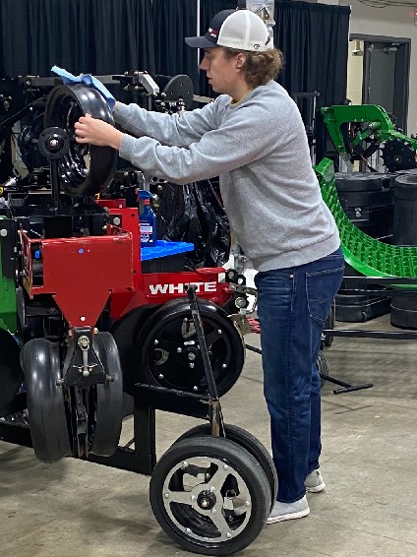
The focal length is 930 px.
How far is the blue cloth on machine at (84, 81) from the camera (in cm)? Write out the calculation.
Edges: (52, 66), (115, 102)
Real size: about 23.4 cm
Size in the image = sqrt((115 - 52)^2 + (102 - 66)^2) = 73 px
Depth = focal length * real size / size in the image = 930 * 23.4 / 73 = 298.1 cm
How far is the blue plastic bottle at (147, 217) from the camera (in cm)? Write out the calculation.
Edges: (146, 190), (148, 246)
Real size: about 31.9 cm
Size in the image = sqrt((148 - 146)^2 + (246 - 190)^2) = 56 px
Depth = focal length * real size / size in the image = 930 * 31.9 / 56 = 529.8 cm
